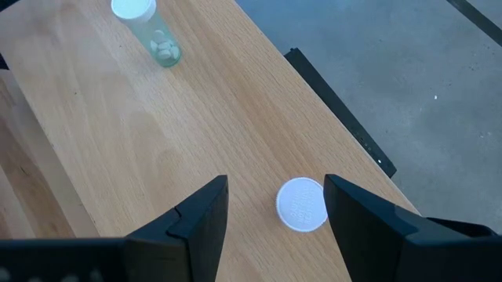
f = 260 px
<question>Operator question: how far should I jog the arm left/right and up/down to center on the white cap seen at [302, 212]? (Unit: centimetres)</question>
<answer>right: 1.2cm / down: 2.1cm</answer>
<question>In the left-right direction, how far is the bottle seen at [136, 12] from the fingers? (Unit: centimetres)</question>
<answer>left: 8.5cm</answer>
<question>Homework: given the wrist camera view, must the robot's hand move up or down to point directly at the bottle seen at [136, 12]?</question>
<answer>up</answer>
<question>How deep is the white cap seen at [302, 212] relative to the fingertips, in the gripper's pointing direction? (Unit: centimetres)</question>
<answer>approximately 0.8cm</answer>
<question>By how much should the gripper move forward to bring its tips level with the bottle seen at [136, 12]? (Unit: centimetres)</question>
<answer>approximately 7.8cm</answer>
